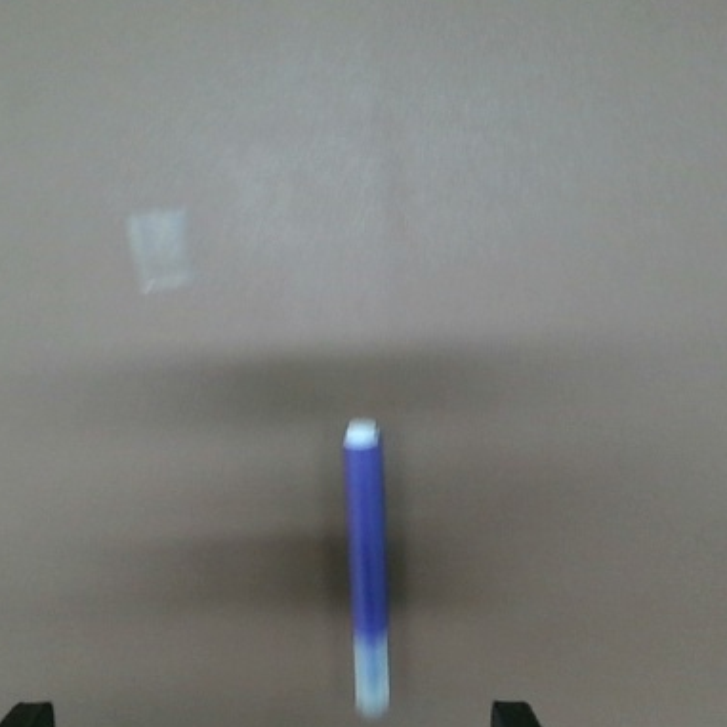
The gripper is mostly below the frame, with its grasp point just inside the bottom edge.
How far is the purple pen seen at column 363, row 449 displaced sideways from the gripper fingers, in centimetres? Reply in plain English.
Answer: 2.8 centimeters to the right to line up with the purple pen seen at column 363, row 449.
What forward distance along the gripper's axis separates the fingertips from the purple pen seen at column 363, row 449, in centimetres? Reply in plain English.
Answer: Approximately 16.0 centimeters.
